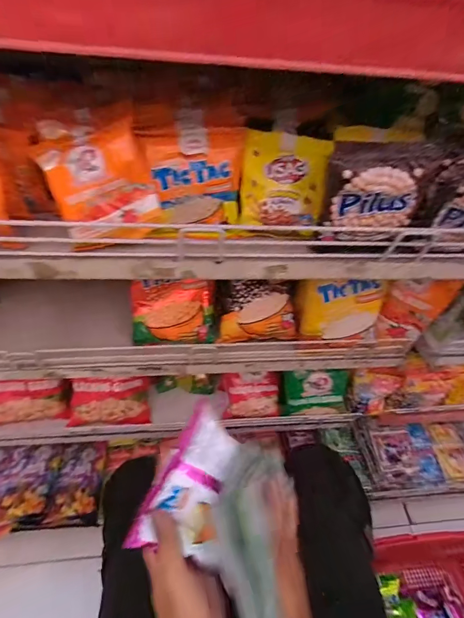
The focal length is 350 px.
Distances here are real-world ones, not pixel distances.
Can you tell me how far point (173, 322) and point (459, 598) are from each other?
97.9 centimetres

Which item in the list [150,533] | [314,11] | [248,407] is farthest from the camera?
[248,407]

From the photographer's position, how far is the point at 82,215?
32.0 cm

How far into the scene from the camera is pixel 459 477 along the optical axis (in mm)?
862

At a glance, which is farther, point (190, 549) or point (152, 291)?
point (152, 291)

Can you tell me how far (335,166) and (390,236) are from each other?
9.7 cm

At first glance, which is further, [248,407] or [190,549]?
[248,407]

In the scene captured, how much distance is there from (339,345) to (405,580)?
0.76 m

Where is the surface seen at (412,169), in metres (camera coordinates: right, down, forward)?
(0.159, -0.123, 0.306)

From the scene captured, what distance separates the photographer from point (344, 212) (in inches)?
12.89

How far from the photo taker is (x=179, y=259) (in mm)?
349

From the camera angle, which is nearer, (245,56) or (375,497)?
(245,56)

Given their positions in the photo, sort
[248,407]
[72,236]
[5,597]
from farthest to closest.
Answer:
1. [5,597]
2. [248,407]
3. [72,236]

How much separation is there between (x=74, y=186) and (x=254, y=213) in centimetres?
17.2

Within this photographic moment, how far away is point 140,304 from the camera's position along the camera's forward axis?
485 millimetres

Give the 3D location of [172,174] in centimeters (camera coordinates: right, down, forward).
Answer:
(-5.7, -13.1, 33.5)

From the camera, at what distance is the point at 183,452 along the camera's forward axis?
31.5 centimetres

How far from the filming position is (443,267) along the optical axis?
38.8 centimetres

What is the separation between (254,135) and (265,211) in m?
0.07

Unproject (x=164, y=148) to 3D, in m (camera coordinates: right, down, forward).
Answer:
(-0.067, -0.159, 0.340)

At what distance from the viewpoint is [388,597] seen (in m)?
0.76

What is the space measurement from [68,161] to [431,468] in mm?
1004

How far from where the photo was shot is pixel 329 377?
2.170ft
